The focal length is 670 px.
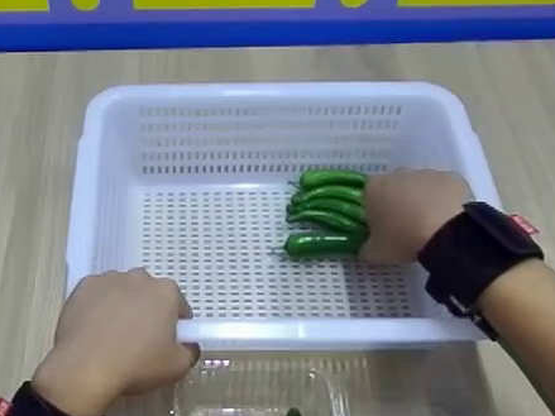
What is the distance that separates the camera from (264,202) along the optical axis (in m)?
0.69

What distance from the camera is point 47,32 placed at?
812mm

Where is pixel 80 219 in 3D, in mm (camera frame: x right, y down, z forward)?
(-163, 9, 537)

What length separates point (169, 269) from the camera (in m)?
0.63

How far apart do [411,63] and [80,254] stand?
51.4cm

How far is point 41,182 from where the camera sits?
2.245ft

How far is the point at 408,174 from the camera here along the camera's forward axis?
57.9 centimetres

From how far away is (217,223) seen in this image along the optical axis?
2.197 ft

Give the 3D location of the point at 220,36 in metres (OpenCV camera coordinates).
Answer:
(-0.073, -0.210, 0.840)

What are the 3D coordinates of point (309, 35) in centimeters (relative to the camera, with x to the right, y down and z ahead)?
(3.5, -21.1, 86.1)

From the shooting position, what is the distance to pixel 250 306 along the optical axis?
615mm

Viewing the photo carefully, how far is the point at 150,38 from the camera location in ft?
2.74

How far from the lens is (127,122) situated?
62.7cm
